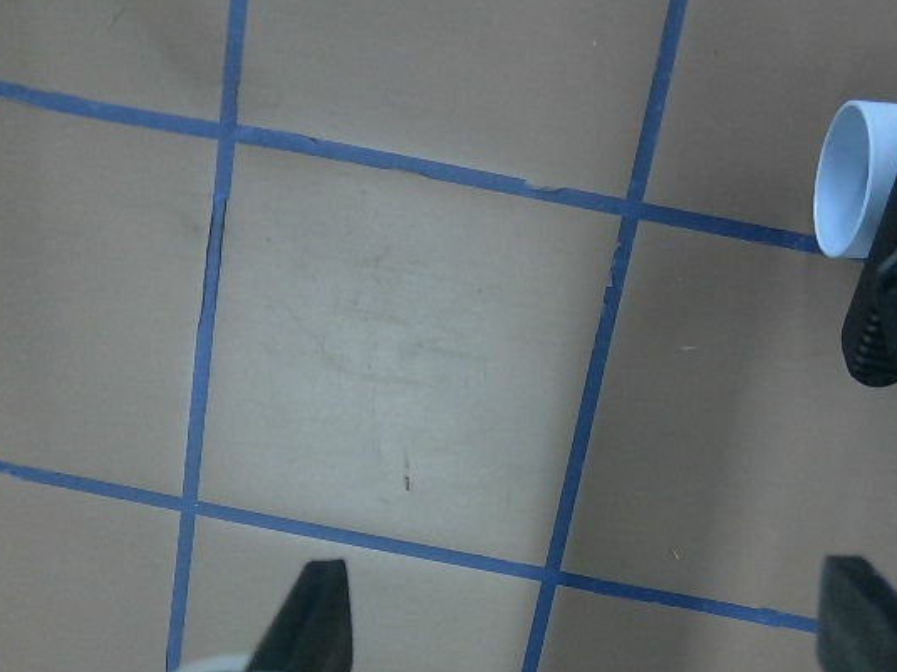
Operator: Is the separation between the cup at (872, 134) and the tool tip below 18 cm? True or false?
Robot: False
